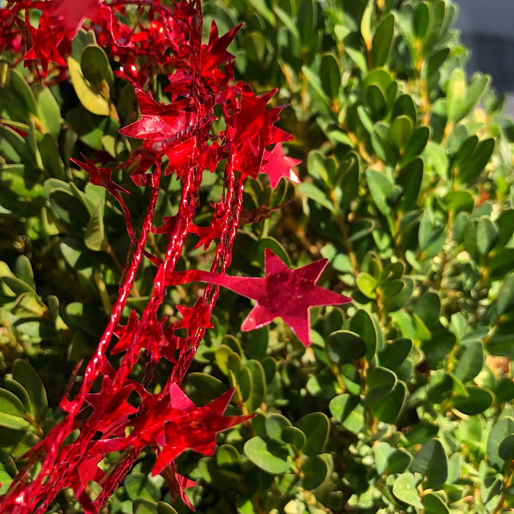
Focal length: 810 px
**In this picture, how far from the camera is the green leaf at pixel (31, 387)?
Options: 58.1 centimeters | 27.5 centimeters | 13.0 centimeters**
27.5 centimeters

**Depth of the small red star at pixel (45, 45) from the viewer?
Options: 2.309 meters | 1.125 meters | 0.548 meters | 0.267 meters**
0.267 meters

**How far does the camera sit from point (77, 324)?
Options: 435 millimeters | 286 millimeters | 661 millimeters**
286 millimeters

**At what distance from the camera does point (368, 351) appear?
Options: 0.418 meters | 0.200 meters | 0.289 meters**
0.289 meters

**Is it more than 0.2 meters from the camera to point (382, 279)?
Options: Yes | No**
Yes

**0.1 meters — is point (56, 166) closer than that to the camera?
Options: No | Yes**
No

